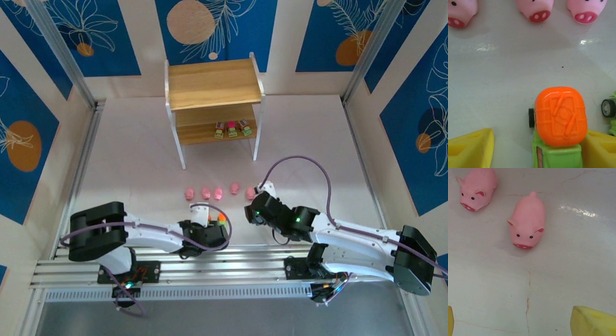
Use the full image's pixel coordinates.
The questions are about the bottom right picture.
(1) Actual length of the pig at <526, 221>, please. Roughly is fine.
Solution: Somewhere around 5 cm.
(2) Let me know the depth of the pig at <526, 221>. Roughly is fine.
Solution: 16 cm.
